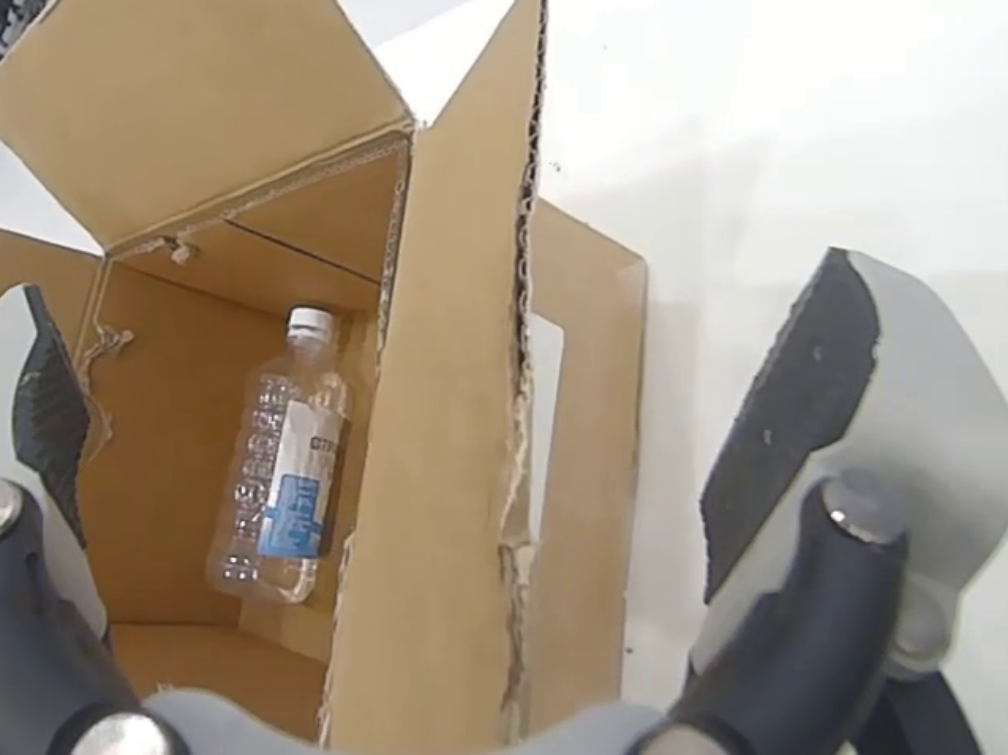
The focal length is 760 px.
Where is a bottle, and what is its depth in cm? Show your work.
Pixel: (270, 542)
Opposite edges: (258, 597), (324, 311)
Size in the image = √((324 − 258)² + (597 − 311)²) = 294 px
True size ≈ 17.6 cm
Depth = focal length × true size / size in the image = 760 × 17.6 / 294 = 45.5 cm
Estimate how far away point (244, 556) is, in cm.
45.3
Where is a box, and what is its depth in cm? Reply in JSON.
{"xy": [193, 101], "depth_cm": 33.0}
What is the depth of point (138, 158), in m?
0.386
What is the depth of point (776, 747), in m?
0.061
